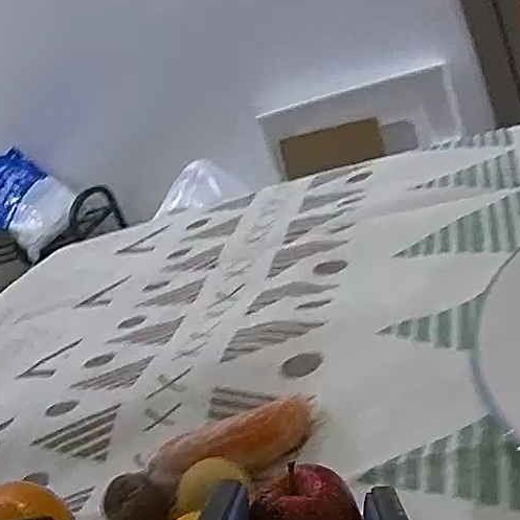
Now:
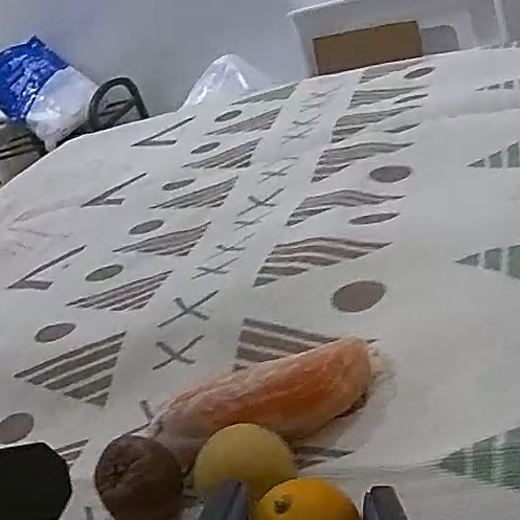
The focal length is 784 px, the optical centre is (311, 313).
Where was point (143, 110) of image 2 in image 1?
[121, 216]
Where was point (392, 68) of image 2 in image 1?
[338, 174]
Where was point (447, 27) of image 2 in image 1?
[405, 122]
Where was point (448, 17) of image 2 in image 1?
[405, 112]
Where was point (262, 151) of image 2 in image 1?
[226, 254]
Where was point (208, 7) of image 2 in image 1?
[178, 115]
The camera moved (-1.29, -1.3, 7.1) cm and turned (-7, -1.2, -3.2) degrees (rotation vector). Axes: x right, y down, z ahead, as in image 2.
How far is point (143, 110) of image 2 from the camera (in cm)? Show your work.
Same point in image 1: (121, 216)
Lens distortion: too large to triangulate
Depth by eye ≈ 189.3 cm
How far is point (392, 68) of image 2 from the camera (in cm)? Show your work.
Same point in image 1: (338, 174)
Lens distortion: too large to triangulate
Depth by eye ≈ 47.0 cm
